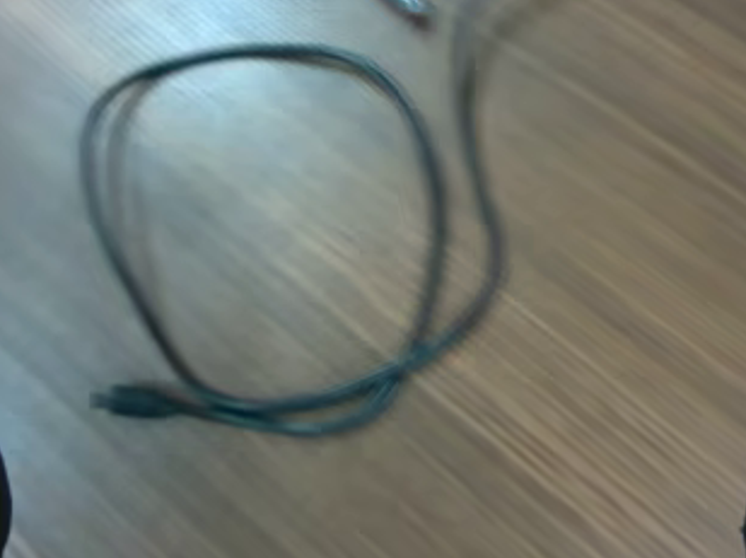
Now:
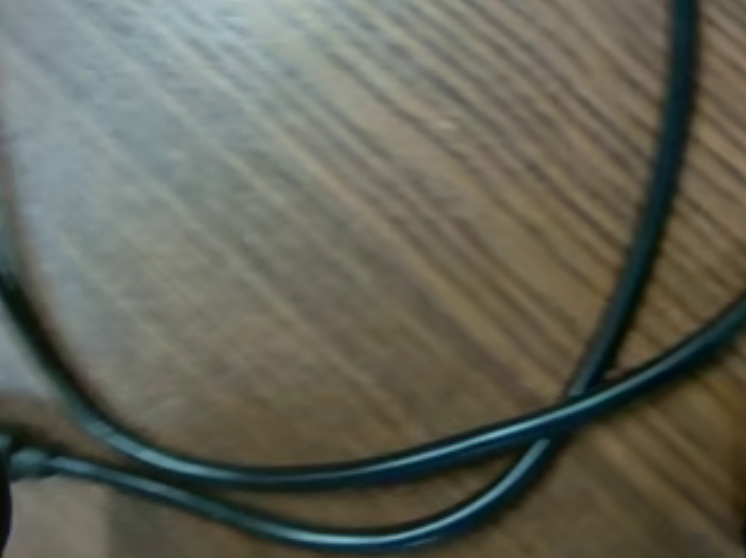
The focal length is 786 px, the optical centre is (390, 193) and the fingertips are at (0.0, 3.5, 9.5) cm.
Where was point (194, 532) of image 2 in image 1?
[239, 437]
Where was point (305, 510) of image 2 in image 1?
[293, 419]
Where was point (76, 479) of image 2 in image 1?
[185, 416]
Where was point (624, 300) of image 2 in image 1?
[421, 319]
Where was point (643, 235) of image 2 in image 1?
[427, 291]
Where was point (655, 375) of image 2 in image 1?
[434, 347]
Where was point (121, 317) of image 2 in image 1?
[208, 343]
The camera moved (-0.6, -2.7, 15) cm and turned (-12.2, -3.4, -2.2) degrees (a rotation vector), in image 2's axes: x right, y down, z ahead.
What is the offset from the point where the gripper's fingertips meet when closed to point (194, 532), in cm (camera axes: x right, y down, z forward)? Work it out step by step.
In image 1: (239, 437)
Lens distortion: small
Corrected for the turn = (239, 437) rotated by (12.2, 3.4, 2.2) degrees = (286, 256)
Disparity in y = 256 - 532 = -276 px
Pixels from centre = 256 - 193 = 63 px
Depth = (focal length * move down - pixels from centre * move ahead) / disparity = (786 * (-2.7) - 63 * 15) / (-276) = (-2122.2 - 945) / (-276) = -3067.2 / (-276) = 11.1 cm
Right of the camera = (x - centre x) * depth / focal length = (194 - 390) * 11.1 / 786 = -2.8 cm
Down from the camera = (y - centre y) * depth / focal length = (532 - 193) * 11.1 / 786 = 4.8 cm
From the fingertips = (right, down, depth) - fingertips = (-2.8, 4.8, 11.1) - (0.0, 3.5, 9.5) = (-2.8, 1.3, 1.6) cm
Would closing now pinch that exact spot? no
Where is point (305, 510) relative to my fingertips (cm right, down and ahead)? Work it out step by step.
In image 1: (293, 419)
Lens distortion: small
Corrected for the turn = (293, 419) rotated by (12.2, 3.4, 2.2) degrees = (338, 242)
Disparity in y = 242 - 510 = -268 px
Pixels from centre = 242 - 193 = 49 px
Depth = (focal length * move down - pixels from centre * move ahead) / disparity = (786 * (-2.7) - 49 * 15) / (-268) = (-2122.2 - 735) / (-268) = -2857.2 / (-268) = 10.7 cm
Right of the camera = (x - centre x) * depth / focal length = (305 - 390) * 10.7 / 786 = -1.2 cm
Down from the camera = (y - centre y) * depth / focal length = (510 - 193) * 10.7 / 786 = 4.3 cm
From the fingertips = (right, down, depth) - fingertips = (-1.2, 4.3, 10.7) - (0.0, 3.5, 9.5) = (-1.2, 0.8, 1.2) cm
Would closing now pinch that exact spot? maybe
